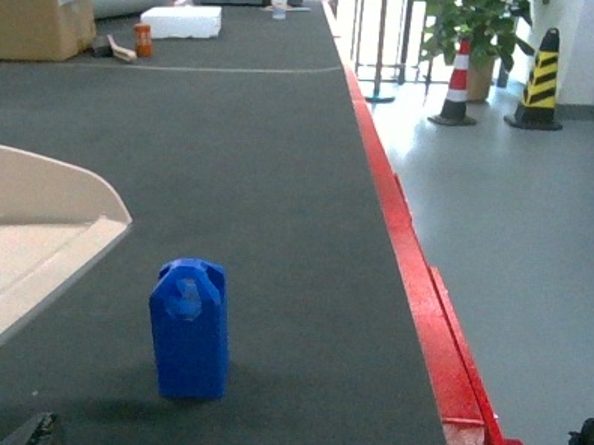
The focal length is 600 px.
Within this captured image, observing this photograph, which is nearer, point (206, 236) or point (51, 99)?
point (206, 236)

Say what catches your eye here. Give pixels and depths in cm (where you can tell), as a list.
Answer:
- red-white cone (456,80)
- yellow-black post (542,77)
- flat white foam block (182,23): 200.1 cm
- desk (257,178): 84.3 cm

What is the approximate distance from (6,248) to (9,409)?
12.0 cm

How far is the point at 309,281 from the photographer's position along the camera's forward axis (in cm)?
57.7

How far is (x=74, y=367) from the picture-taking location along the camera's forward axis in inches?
17.31

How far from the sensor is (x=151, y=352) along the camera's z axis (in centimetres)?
46.0

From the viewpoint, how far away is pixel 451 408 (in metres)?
0.428

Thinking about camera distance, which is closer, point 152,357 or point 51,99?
point 152,357

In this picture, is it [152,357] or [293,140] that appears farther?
[293,140]

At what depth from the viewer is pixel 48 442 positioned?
0.088 meters

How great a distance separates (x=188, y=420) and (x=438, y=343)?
22.1 centimetres

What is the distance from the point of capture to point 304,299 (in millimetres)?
546

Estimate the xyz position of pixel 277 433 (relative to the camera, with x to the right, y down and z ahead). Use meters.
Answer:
(-0.013, 0.140, 0.389)

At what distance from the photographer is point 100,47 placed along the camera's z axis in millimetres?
1643

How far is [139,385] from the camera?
425 millimetres

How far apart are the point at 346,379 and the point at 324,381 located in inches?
0.67

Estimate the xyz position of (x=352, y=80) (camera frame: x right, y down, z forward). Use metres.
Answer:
(0.129, -0.334, 1.467)

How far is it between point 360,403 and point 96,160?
62.0 centimetres
